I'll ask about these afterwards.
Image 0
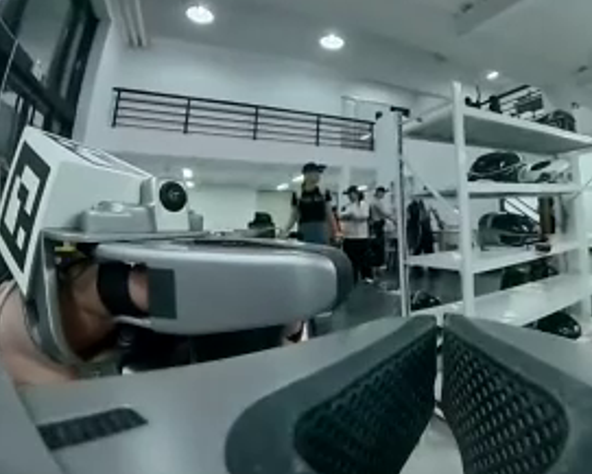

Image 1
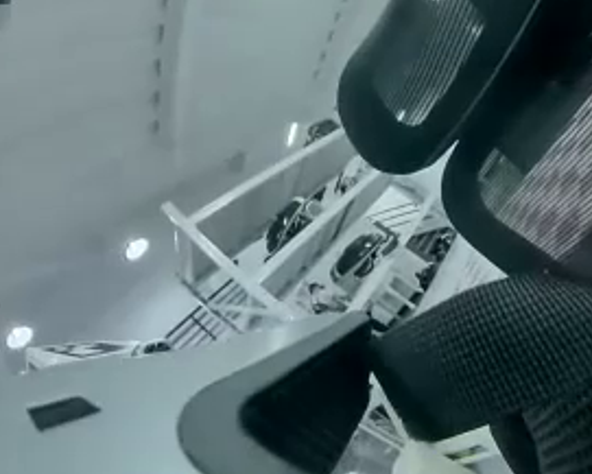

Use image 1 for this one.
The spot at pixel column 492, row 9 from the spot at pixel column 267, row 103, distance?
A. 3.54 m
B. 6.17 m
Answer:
A.
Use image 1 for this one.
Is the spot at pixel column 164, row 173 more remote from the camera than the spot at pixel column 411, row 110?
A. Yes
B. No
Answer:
A.
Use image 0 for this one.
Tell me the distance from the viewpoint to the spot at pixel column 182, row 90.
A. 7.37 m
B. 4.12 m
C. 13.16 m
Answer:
A.
